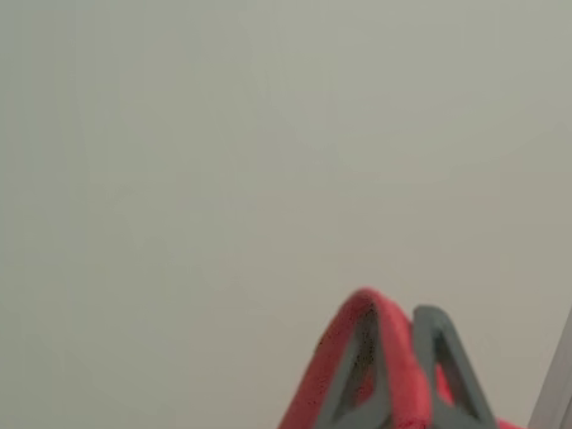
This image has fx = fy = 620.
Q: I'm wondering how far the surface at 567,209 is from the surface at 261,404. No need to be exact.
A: 10 inches
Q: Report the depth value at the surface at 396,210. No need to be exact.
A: 17 inches
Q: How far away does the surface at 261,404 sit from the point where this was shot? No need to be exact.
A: 17 inches
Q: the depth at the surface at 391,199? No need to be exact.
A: 17 inches
